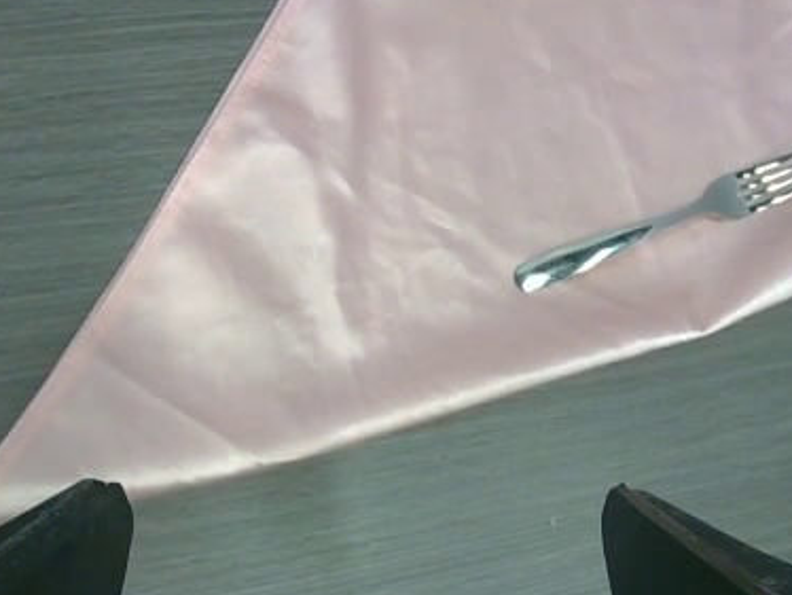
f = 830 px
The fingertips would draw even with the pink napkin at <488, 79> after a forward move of 28.6 centimetres.
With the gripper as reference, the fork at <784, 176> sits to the right.
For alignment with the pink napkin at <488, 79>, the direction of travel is right.
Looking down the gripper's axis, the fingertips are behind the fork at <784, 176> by 27.0 centimetres.
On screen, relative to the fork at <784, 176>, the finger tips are lower.
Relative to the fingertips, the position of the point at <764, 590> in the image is lower.
